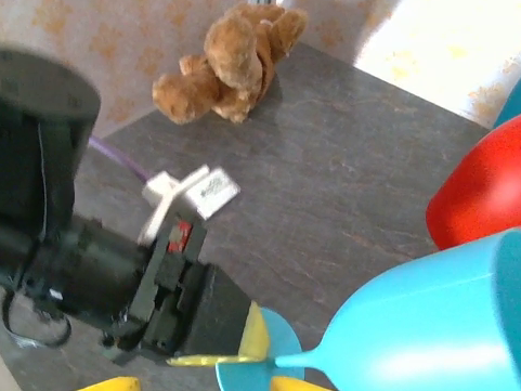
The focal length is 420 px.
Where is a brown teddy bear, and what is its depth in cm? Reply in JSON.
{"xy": [226, 79], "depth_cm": 54.5}
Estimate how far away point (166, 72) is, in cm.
75.1
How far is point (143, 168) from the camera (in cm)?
59.7
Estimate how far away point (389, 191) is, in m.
0.556
